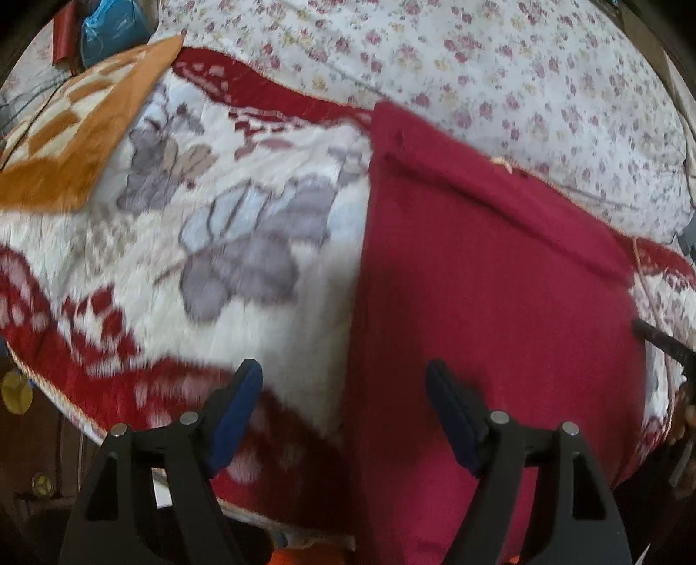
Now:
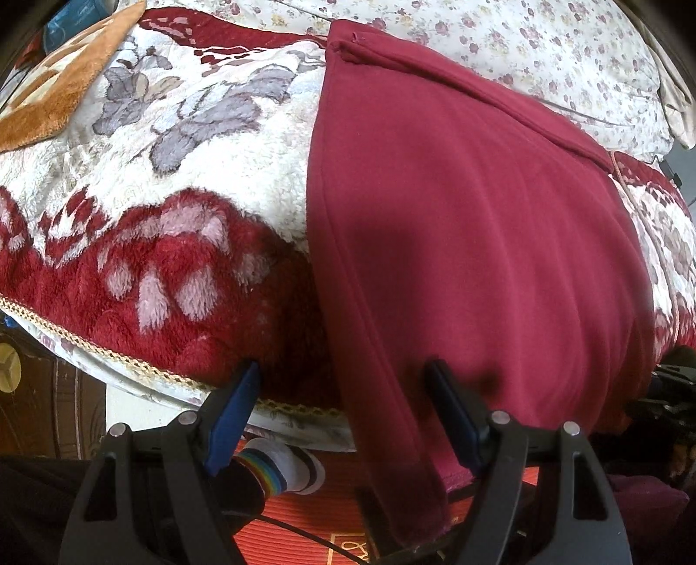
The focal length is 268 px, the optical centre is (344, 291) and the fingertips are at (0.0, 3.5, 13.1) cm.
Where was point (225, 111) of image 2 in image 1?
[260, 258]
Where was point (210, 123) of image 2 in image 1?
[244, 268]
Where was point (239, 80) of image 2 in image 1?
[275, 186]
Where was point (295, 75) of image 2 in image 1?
[335, 193]
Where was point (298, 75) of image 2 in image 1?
[339, 192]
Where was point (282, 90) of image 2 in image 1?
[322, 229]
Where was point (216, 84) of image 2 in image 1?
[250, 187]
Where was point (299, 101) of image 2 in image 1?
[340, 248]
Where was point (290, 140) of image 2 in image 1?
[330, 320]
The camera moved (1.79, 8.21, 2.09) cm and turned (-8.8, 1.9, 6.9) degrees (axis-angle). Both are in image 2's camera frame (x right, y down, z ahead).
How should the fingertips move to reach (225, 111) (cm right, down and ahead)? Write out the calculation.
In image 1: (260, 258)
Lens distortion: too large to triangulate
Estimated depth ~ 13.8 cm
Right of the camera ~ -8.1 cm
Down from the camera ~ -12.2 cm
Offset = (right, down, depth) - fingertips = (-8.1, -12.2, 13.8) - (0.0, 3.5, 13.1) = (-8.1, -15.7, 0.7) cm
Would the fingertips close on that exact spot? no
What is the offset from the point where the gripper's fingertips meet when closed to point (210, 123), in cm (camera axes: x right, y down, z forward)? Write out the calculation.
In image 1: (244, 268)
Lens distortion: too large to triangulate
Estimated depth ~ 13.6 cm
Right of the camera ~ -9.0 cm
Down from the camera ~ -11.2 cm
Offset = (right, down, depth) - fingertips = (-9.0, -11.2, 13.6) - (0.0, 3.5, 13.1) = (-9.0, -14.7, 0.5) cm
Would the fingertips close on that exact spot? no
